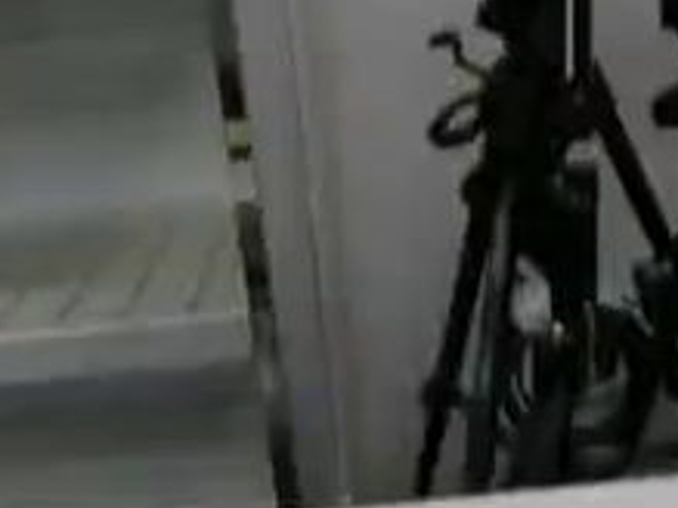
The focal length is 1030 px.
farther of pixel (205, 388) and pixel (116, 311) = pixel (205, 388)
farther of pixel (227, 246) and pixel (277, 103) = pixel (277, 103)
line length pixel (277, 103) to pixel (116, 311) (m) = 0.4
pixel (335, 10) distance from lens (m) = 1.3
